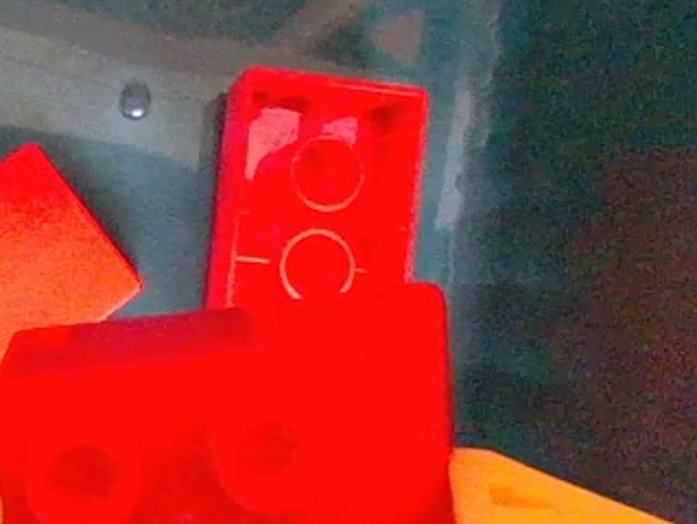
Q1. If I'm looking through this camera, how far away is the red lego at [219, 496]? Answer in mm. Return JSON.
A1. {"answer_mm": 76}

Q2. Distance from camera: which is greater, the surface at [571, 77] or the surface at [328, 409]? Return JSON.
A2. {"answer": "surface at [571, 77]"}

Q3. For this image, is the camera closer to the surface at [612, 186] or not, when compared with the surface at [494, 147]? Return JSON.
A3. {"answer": true}

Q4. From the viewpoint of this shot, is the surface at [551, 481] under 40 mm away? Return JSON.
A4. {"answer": false}

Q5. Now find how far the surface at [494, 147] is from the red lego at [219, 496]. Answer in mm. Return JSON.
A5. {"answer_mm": 114}

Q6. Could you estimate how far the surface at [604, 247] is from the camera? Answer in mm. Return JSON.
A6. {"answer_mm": 145}

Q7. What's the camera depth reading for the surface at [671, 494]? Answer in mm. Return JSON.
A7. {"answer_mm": 126}

